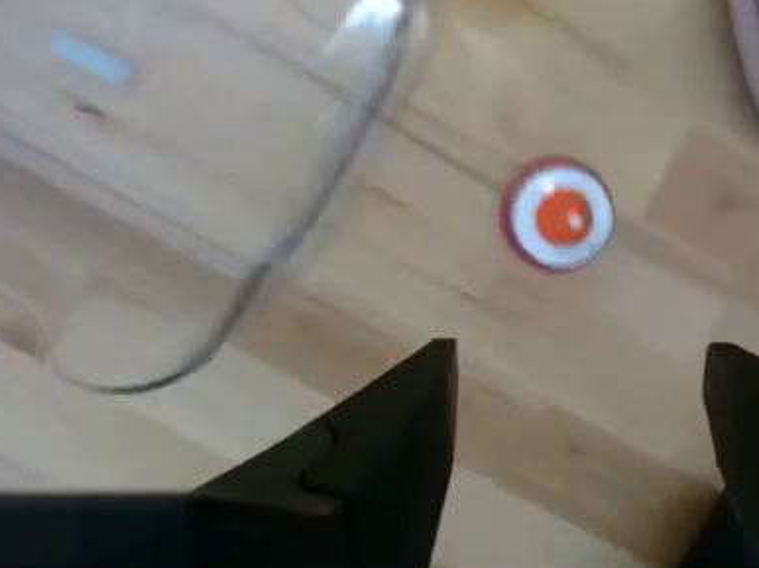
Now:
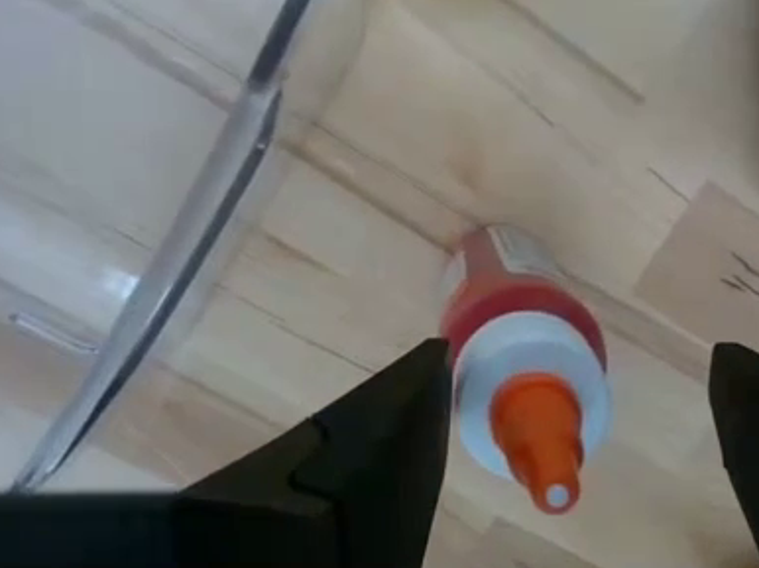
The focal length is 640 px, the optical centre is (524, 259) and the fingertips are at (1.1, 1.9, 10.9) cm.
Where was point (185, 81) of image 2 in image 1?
[316, 81]
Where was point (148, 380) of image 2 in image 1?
[284, 297]
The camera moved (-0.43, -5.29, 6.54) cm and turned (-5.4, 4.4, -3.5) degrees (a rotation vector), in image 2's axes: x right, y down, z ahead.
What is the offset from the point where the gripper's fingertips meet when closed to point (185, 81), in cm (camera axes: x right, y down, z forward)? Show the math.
Same point in image 1: (316, 81)
Lens distortion: small
Without the rotation = (316, 81) rotated by (5.4, -4.4, 3.5) degrees = (266, -7)
Shift in y = -7 - 81 = -88 px
Pixels from centre = -7 - 259 = -266 px
Depth = (focal length * move down - pixels from centre * move ahead) / shift = (640 * (-5.29) - (-266) * 6.54) / (-88) = (-3385.6 - (-1739.64)) / (-88) = -1645.96 / (-88) = 18.7 cm
Right of the camera: about -10.0 cm
Down from the camera: about -5.3 cm
From the fingertips = (right, down, depth) - fingertips = (-10.0, -5.3, 18.7) - (1.1, 1.9, 10.9) = (-11.1, -7.2, 7.8) cm
Between the fingers? no
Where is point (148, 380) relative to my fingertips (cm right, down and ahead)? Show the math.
Same point in image 1: (284, 297)
Lens distortion: small
Without the rotation = (284, 297) rotated by (5.4, -4.4, 3.5) degrees = (226, 220)
Shift in y = 220 - 380 = -160 px
Pixels from centre = 220 - 259 = -39 px
Depth = (focal length * move down - pixels from centre * move ahead) / shift = (640 * (-5.29) - (-39) * 6.54) / (-160) = (-3385.6 - (-255.06)) / (-160) = -3130.54 / (-160) = 19.6 cm
Right of the camera = (x - centre x) * depth / focal length = (148 - 524) * 19.6 / 640 = -11.5 cm
Down from the camera = (y - centre y) * depth / focal length = (380 - 259) * 19.6 / 640 = 3.7 cm
From the fingertips = (right, down, depth) - fingertips = (-11.5, 3.7, 19.6) - (1.1, 1.9, 10.9) = (-12.6, 1.8, 8.7) cm
Between the fingers? no
